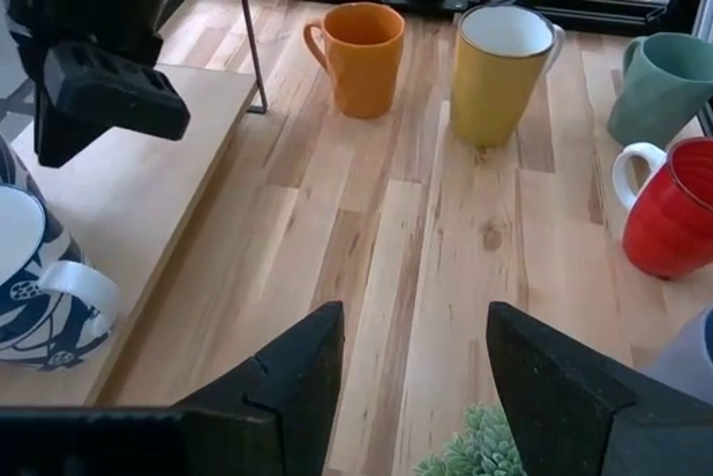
What's the forward offset of the blue-patterned mug at pixel (33, 302) from the fingertips along the tool axis? 106 mm.
Is the gripper currently to the right of the blue-patterned mug at pixel (33, 302), so that it must move left? Yep.
